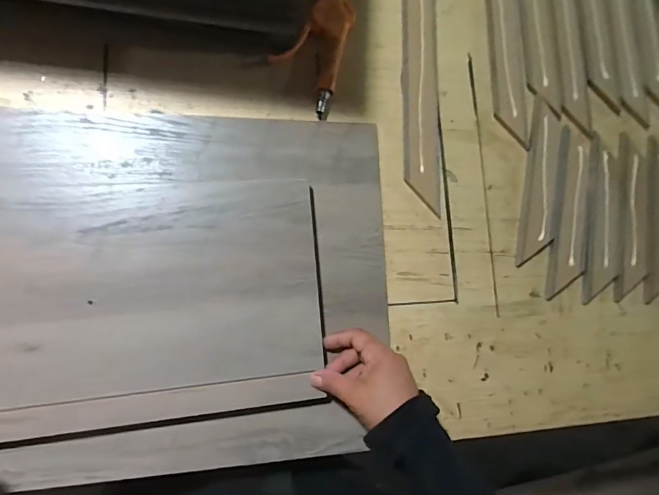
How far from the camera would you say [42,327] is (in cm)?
38.3

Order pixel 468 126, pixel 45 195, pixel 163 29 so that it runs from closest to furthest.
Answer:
pixel 45 195 → pixel 163 29 → pixel 468 126

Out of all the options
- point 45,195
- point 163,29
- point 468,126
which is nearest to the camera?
point 45,195

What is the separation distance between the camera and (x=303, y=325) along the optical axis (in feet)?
1.413

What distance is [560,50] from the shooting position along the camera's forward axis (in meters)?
0.542

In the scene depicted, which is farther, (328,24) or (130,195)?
(328,24)

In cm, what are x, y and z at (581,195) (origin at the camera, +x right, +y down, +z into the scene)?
(31.7, -6.5, 51.8)

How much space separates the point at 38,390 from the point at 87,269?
0.115m

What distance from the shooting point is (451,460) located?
1.266 feet

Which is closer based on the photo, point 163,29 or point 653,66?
point 163,29

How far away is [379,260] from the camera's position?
0.475 m

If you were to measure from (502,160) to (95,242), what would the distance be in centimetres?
47.5

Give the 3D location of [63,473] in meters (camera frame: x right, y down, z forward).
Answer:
(-0.253, 0.215, 0.393)

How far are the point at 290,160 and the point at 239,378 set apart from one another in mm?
240

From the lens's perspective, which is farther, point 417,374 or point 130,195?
point 417,374

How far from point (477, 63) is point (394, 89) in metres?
0.123

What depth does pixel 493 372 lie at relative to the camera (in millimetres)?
488

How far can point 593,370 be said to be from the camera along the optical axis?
1.669 feet

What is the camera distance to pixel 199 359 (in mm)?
410

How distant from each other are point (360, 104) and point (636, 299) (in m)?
0.423

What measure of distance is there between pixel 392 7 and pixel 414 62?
7.6cm

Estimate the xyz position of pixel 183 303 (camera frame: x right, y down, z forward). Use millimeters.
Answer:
(-147, 56, 415)

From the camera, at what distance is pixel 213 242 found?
0.424m
